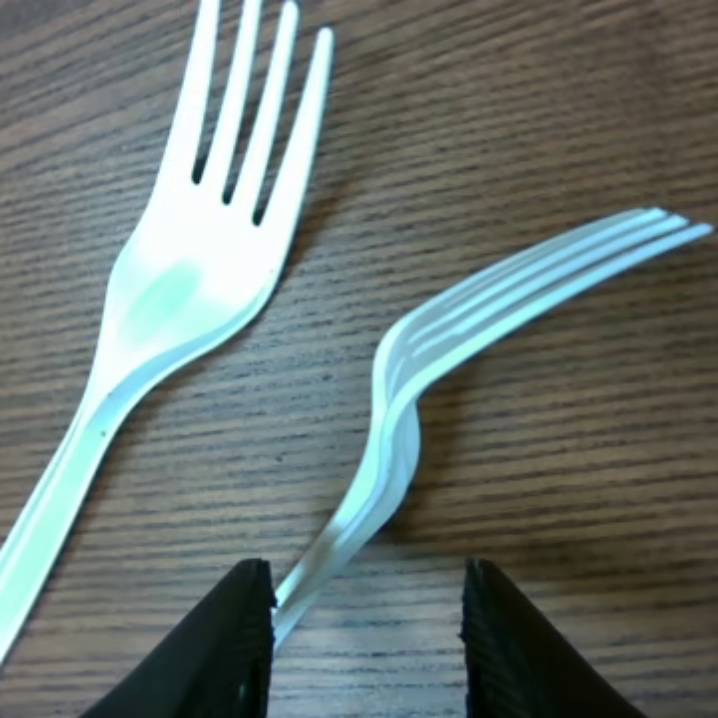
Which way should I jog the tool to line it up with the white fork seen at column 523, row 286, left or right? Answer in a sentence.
The white fork seen at column 523, row 286 is positioned to the gripper's right.

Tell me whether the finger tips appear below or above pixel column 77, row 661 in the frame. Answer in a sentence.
The finger tips appear above pixel column 77, row 661 in the frame.

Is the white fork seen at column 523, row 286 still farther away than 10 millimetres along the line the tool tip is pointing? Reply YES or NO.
YES.

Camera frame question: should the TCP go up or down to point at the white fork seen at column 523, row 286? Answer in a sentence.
Pointing the TCP at the white fork seen at column 523, row 286 means moving it in the image up.

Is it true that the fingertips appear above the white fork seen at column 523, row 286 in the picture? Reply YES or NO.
NO.

